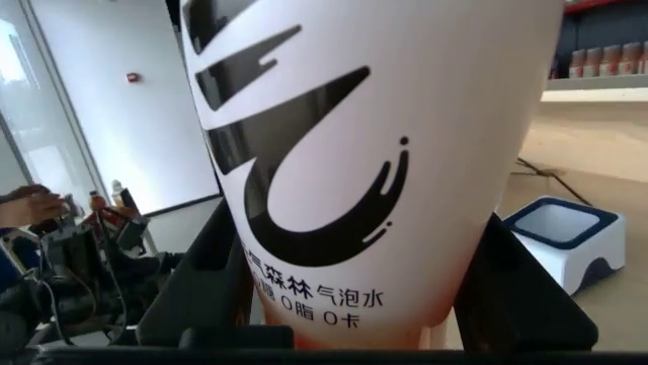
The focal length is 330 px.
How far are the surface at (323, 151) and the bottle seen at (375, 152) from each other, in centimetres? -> 0.9
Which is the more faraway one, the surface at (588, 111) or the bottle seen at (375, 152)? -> surface at (588, 111)
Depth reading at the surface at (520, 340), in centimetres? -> 6.3
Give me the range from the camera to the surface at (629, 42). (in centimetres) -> 171.3
